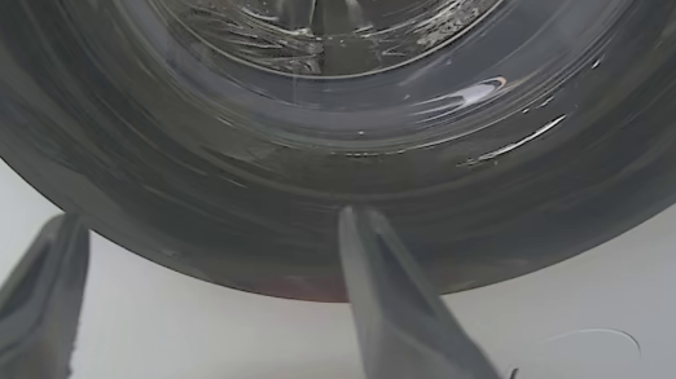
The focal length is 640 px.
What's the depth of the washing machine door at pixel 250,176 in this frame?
14.7 inches.
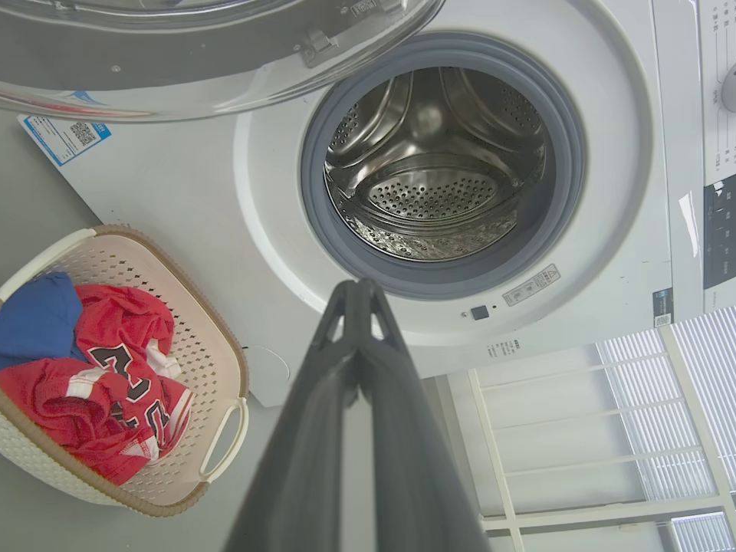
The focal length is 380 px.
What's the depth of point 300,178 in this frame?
19.0 inches.
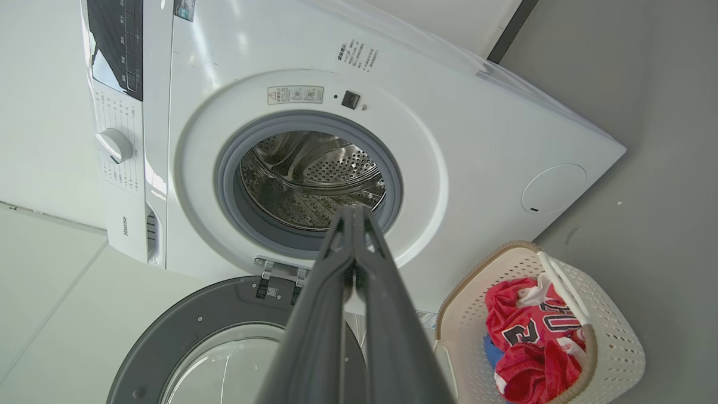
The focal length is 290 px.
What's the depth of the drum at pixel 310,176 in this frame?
38.4 inches.
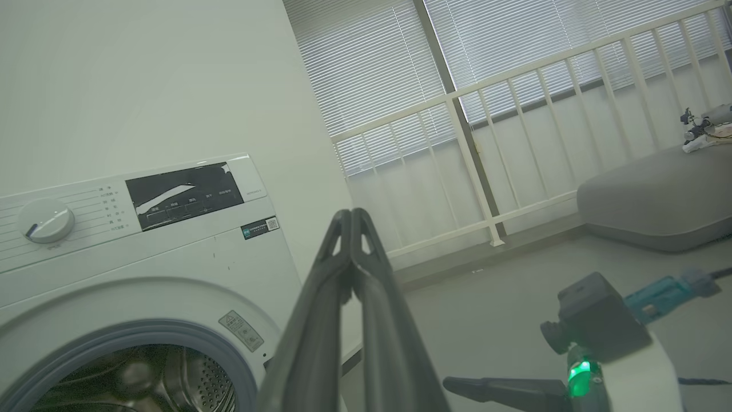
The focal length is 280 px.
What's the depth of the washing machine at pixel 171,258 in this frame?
16.2 inches.
